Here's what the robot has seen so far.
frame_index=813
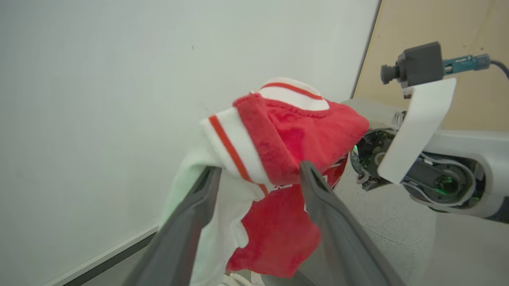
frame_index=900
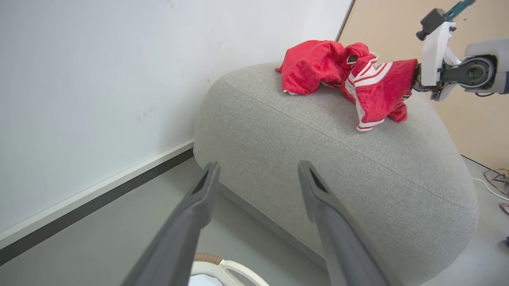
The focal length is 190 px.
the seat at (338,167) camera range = 31.1 cm
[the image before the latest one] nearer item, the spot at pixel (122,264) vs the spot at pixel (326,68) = The spot at pixel (122,264)
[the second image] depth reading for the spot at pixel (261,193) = 40.2 cm
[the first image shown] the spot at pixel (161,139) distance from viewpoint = 55.2 cm
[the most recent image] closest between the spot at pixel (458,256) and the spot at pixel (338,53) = The spot at pixel (458,256)
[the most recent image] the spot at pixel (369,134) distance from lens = 32.2 cm
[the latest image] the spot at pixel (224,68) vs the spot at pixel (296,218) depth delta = 21.6 cm
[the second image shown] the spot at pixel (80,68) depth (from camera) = 29.6 cm
